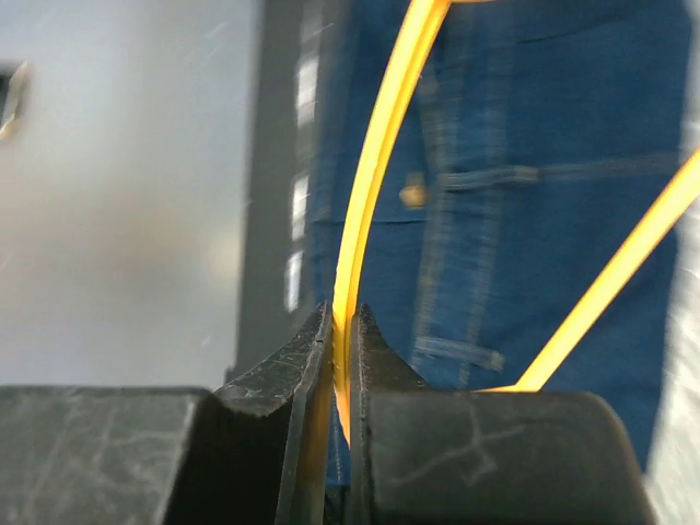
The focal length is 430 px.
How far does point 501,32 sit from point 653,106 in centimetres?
11.4

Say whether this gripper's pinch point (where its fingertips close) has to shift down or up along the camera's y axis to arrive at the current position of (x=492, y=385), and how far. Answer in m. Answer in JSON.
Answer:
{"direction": "down", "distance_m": 0.071}

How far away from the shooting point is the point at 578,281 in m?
0.297

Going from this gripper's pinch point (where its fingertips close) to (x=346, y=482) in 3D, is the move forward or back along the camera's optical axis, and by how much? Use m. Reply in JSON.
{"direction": "back", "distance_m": 0.087}

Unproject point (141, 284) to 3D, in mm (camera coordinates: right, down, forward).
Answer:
(-207, 23, 408)

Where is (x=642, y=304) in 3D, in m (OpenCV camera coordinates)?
(0.190, 0.030, 0.285)

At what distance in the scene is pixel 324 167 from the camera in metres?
0.374

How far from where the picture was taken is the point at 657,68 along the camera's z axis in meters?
0.280

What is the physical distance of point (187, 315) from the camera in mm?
394

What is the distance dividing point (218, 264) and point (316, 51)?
0.212m

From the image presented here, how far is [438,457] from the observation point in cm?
3.1

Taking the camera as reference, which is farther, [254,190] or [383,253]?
[254,190]

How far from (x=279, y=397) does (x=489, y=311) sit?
26.4 cm

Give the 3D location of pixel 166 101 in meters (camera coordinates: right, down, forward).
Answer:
(-0.189, -0.157, 0.420)

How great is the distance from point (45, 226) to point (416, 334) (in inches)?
15.65

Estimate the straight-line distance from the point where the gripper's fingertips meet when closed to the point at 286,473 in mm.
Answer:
92

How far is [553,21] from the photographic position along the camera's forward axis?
308 millimetres

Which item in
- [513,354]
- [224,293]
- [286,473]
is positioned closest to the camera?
[286,473]

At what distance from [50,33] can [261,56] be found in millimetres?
259

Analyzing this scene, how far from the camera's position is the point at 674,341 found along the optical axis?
0.308 meters

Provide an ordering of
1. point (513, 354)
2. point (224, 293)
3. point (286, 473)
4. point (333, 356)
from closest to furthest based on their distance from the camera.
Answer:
point (286, 473), point (333, 356), point (513, 354), point (224, 293)

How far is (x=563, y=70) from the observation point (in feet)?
1.012

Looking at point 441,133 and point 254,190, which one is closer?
point 441,133

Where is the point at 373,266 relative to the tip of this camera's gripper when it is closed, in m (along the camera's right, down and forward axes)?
(0.018, -0.014, 0.203)

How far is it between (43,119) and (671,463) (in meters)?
0.650

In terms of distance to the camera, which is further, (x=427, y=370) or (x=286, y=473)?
(x=427, y=370)

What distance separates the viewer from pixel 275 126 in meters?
0.390
